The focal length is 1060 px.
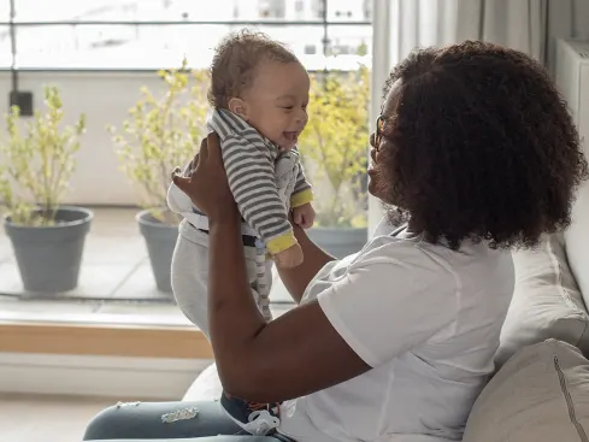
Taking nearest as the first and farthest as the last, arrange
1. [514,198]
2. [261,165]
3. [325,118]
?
[514,198] < [261,165] < [325,118]

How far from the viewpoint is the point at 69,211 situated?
3.57 meters

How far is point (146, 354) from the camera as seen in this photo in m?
3.38

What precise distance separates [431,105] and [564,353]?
0.43 m

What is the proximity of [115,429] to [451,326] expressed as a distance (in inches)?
28.1

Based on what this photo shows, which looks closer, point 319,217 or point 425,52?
point 425,52

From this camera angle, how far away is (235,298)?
62.7 inches

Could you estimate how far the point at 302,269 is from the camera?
6.69 feet

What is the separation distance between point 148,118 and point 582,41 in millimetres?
1405

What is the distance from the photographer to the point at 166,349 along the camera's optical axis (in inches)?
133

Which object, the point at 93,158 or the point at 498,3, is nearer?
the point at 498,3

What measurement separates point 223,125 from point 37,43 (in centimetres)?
180

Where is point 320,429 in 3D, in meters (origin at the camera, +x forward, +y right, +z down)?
(1.58, 0.04, 0.31)

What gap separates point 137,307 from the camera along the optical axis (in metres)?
3.56

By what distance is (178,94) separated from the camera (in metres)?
3.42

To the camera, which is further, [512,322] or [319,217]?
[319,217]

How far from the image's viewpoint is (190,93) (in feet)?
11.2

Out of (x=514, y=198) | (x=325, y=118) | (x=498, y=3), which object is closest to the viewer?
(x=514, y=198)

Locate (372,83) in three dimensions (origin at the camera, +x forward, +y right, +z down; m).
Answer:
(3.01, 0.22, -0.39)

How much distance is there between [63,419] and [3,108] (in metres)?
1.06

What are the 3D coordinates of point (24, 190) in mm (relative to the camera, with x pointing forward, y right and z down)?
(3562, -913, -102)

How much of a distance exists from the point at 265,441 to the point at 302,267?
471 millimetres

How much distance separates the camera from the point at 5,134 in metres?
3.54
